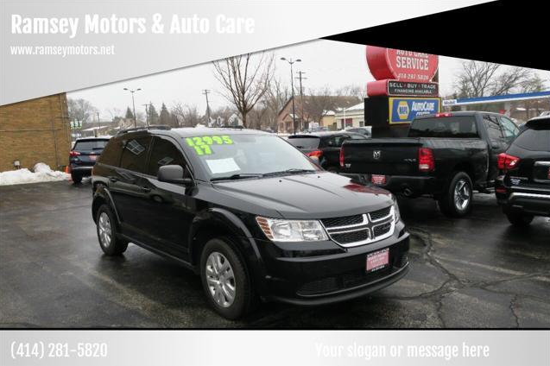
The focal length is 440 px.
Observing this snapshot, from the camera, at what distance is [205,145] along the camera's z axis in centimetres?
450

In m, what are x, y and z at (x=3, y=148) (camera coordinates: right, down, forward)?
(-11.12, -1.39, 18.06)

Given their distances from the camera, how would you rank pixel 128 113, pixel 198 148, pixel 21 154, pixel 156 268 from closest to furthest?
1. pixel 198 148
2. pixel 156 268
3. pixel 21 154
4. pixel 128 113

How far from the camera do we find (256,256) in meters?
3.40

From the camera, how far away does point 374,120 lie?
41.0 feet

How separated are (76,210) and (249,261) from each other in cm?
785

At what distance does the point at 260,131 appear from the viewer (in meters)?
5.21

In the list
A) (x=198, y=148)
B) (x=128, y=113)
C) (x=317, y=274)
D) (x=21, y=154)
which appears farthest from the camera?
(x=128, y=113)

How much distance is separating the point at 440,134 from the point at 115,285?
6717mm

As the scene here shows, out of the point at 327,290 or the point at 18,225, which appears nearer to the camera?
the point at 327,290

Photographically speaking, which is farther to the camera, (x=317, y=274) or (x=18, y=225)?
(x=18, y=225)

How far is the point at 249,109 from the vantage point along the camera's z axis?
19.0m

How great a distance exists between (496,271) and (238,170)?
9.89 ft

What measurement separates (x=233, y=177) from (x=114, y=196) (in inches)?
84.6

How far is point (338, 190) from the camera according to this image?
397cm

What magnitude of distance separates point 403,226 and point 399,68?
9.50 m

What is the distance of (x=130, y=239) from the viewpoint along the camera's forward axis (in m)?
5.28

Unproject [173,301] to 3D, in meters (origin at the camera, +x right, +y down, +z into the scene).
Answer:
(-0.98, 1.14, 4.25)

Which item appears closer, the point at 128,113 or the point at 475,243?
the point at 475,243

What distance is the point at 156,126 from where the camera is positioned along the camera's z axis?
543 cm

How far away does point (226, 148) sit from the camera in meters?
4.55

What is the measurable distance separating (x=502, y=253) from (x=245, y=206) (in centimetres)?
363

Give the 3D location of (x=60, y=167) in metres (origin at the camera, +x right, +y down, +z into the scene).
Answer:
(-9.50, -0.71, 19.60)
